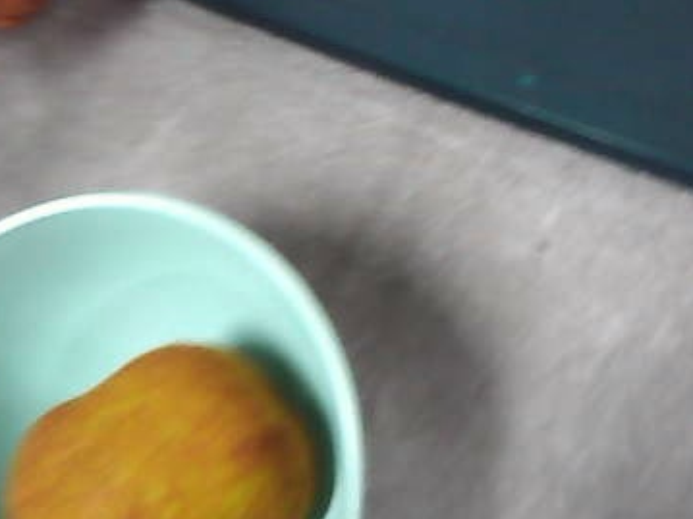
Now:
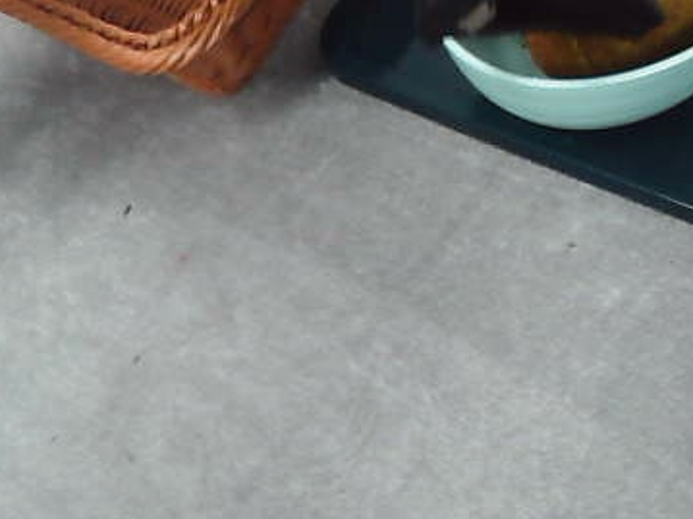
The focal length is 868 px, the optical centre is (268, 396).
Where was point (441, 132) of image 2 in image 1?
[334, 71]
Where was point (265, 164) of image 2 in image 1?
[79, 136]
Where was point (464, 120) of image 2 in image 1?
[367, 53]
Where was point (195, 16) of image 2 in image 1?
out of view
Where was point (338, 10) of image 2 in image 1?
out of view
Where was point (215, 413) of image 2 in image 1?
out of view
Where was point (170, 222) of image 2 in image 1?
out of view
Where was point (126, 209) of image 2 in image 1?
out of view
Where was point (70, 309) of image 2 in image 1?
out of view
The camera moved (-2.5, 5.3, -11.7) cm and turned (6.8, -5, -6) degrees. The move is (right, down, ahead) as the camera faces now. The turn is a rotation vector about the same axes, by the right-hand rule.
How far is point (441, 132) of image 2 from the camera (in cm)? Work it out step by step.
Match in image 1: (334, 71)
Lens distortion: small
With the camera's turn undone = (334, 71) rotated by (-6.8, 5, 6) degrees = (435, 193)
Parallax in y = 193 - 132 = 61 px
Pixels from centre = 193 - 396 = -203 px
Depth = (focal length * move down - pixels from centre * move ahead) / parallax = (868 * 5.3 - (-203) * (-11.7)) / 61 = (4600.4 - 2375.1) / 61 = 2225.3 / 61 = 36.5 cm
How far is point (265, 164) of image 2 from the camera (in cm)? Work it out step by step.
Match in image 1: (79, 136)
Lens distortion: small
With the camera's turn undone = (79, 136) rotated by (-6.8, 5, 6) degrees = (183, 234)
Parallax in x = 183 - 265 = -82 px
Pixels from centre = 183 - 268 = -85 px
Depth = (focal length * move right - pixels from centre * move ahead) / parallax = (868 * (-2.5) - (-85) * (-11.7)) / (-82) = (-2170 - 994.5) / (-82) = -3164.5 / (-82) = 38.6 cm
